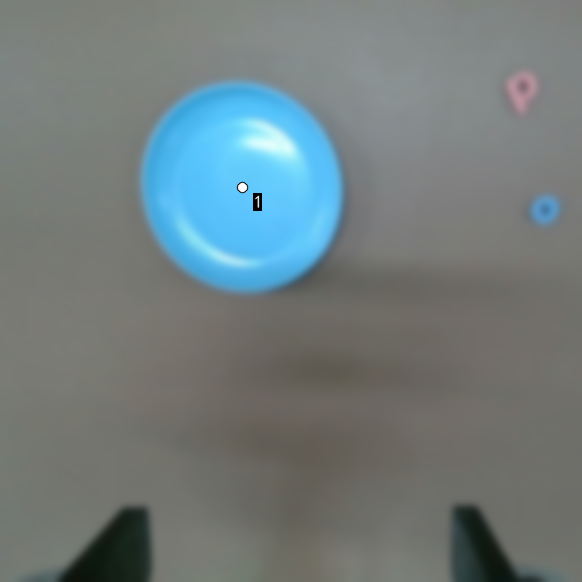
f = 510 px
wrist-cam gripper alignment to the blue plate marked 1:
83 millimetres to the left and 168 millimetres up.
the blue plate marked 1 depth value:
514 millimetres.
